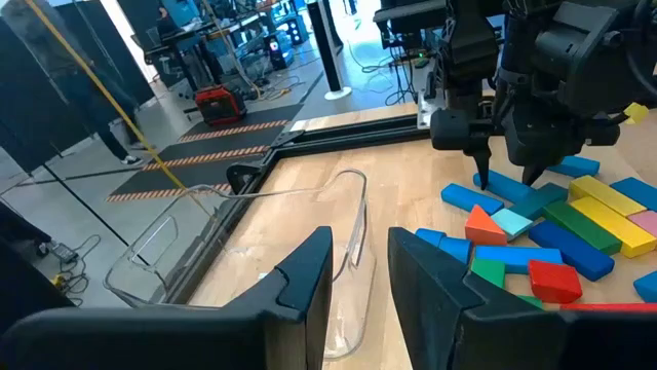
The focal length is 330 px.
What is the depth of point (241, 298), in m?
0.063
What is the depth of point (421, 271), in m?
0.078
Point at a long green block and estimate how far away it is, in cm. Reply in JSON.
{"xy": [559, 212], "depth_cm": 35.0}
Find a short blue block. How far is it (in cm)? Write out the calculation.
Location: (457, 194)
Edge pixels: (443, 190), (496, 210)
Size in pixels = sqrt((496 - 443)^2 + (210 - 190)^2) = 57 px
Physical size ≈ 7.0 cm
Depth = focal length * physical size / size in pixels = 330 * 7.0 / 57 = 40.5 cm
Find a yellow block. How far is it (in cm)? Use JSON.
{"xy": [640, 242], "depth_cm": 29.5}
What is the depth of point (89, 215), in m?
2.889
